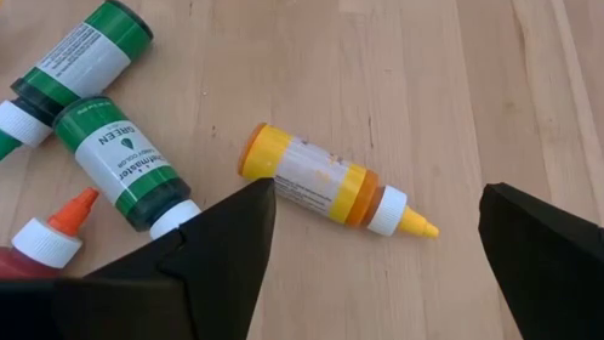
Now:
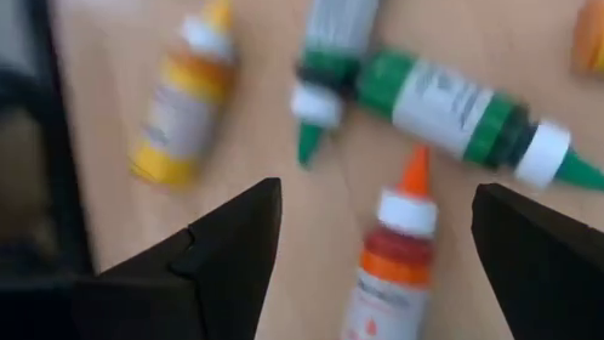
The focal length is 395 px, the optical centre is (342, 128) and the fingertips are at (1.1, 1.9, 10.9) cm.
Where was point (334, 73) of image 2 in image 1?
[51, 98]
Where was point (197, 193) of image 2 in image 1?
out of view
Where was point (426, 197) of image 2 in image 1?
[74, 231]
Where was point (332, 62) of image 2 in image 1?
[51, 89]
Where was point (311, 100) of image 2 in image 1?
[14, 114]
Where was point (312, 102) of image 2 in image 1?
[14, 116]
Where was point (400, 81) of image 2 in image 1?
[95, 125]
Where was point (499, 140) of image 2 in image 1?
[145, 198]
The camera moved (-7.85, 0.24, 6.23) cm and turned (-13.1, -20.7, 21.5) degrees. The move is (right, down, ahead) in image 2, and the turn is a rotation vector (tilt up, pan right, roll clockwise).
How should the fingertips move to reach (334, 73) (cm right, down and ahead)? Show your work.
Same point in image 1: (51, 98)
Lens distortion: small
With the camera's turn undone = (51, 98) rotated by (13.1, 20.7, -21.5) degrees = (219, 88)
Parallax in x = 219 - 334 = -115 px
Pixels from centre = 219 - 342 = -123 px
Depth = (focal length * move right - pixels from centre * move ahead) / parallax = (395 * (-7.85) - (-123) * 6.23) / (-115) = (-3100.75 - (-766.29)) / (-115) = -2334.46 / (-115) = 20.3 cm
Right of the camera = (x - centre x) * depth / focal length = (334 - 342) * 20.3 / 395 = -0.4 cm
Down from the camera = (y - centre y) * depth / focal length = (73 - 128) * 20.3 / 395 = -2.8 cm
From the fingertips = (right, down, depth) - fingertips = (-0.4, -2.8, 20.3) - (1.1, 1.9, 10.9) = (-1.5, -4.7, 9.4) cm
Would the fingertips close on that exact spot? no
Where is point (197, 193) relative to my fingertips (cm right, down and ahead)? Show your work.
Same point in image 1: out of view, so can't triangulate
Depth by eye ~ 24.5 cm
Right of the camera = (x - centre x) * depth / focal length = (197 - 342) * 24.5 / 395 = -9.0 cm
Down from the camera = (y - centre y) * depth / focal length = (193 - 128) * 24.5 / 395 = 4.0 cm
From the fingertips = (right, down, depth) - fingertips = (-9.0, 4.0, 24.5) - (1.1, 1.9, 10.9) = (-10.1, 2.1, 13.6) cm
Would the fingertips close on that exact spot? no
